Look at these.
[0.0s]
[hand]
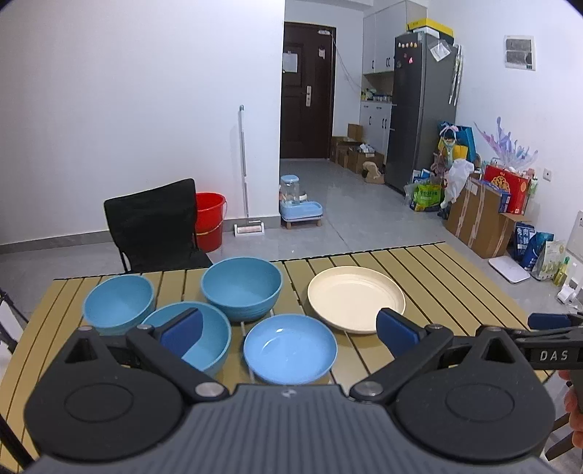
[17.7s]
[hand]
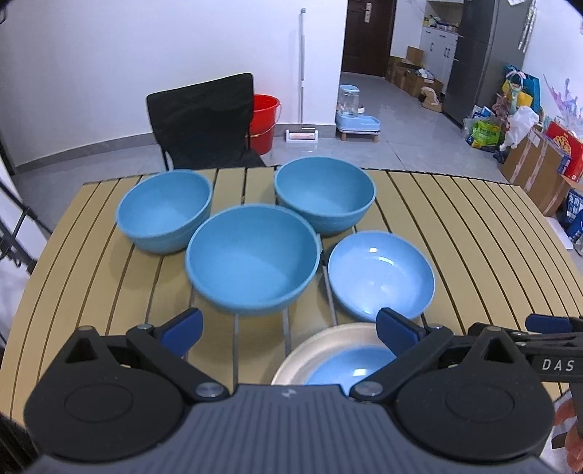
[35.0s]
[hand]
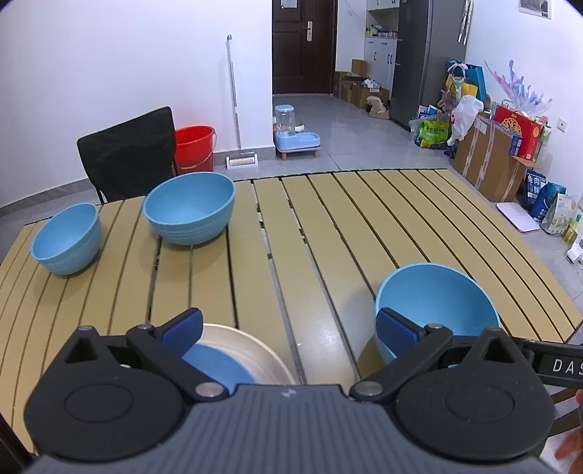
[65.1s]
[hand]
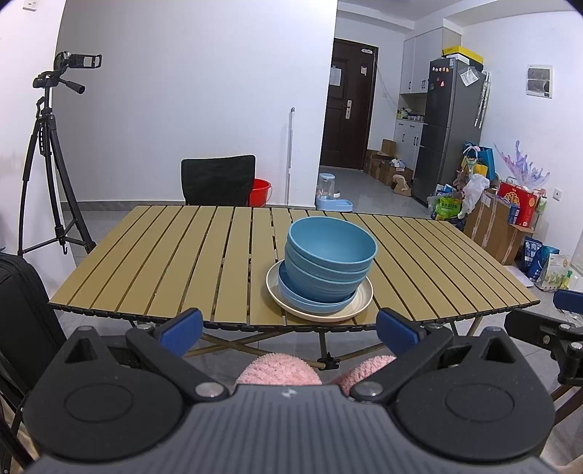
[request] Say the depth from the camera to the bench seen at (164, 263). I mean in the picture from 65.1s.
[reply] 547 mm.
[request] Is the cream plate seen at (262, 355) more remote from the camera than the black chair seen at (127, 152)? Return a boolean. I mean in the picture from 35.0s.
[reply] False
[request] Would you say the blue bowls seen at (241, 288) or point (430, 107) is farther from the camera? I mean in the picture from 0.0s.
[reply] Point (430, 107).
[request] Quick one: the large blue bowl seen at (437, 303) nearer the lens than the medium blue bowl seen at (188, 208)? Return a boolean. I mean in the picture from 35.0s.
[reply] True
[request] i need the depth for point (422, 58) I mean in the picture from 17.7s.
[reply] 2842 mm.
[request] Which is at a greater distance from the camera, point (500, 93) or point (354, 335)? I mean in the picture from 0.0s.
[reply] Point (500, 93).
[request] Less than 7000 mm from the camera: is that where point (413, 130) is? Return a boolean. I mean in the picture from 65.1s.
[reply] True
